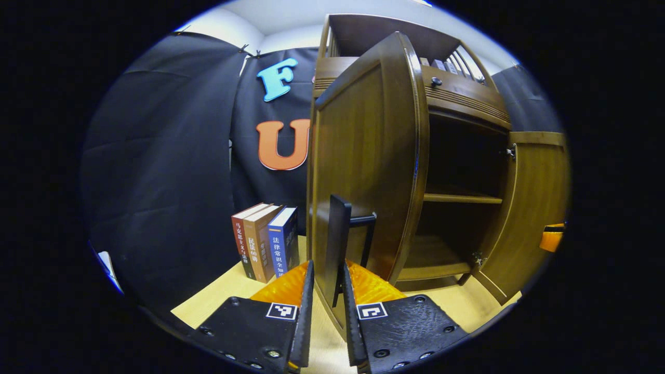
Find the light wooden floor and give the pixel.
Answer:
(218, 296)

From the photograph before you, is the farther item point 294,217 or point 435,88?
point 294,217

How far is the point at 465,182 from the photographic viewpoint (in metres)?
0.49

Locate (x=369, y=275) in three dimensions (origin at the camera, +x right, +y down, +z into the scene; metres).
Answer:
(0.028, 0.071, 0.103)

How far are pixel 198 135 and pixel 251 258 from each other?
2.109 feet

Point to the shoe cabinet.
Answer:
(467, 98)

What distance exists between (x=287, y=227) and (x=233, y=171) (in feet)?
1.99

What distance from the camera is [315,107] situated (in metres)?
0.30

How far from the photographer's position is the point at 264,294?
0.08 metres

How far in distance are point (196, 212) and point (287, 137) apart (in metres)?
0.60

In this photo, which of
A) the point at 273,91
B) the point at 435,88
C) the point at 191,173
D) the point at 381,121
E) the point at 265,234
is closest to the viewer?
the point at 381,121

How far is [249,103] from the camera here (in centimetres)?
71.3

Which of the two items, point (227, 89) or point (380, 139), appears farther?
point (227, 89)

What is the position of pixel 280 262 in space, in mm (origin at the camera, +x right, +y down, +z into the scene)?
(-137, 226, 397)

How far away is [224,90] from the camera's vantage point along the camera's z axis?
57.9 cm

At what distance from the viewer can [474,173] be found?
1.450 ft

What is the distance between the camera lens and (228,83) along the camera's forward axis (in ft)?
1.92

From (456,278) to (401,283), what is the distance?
0.25 meters

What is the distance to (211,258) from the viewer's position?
627 millimetres
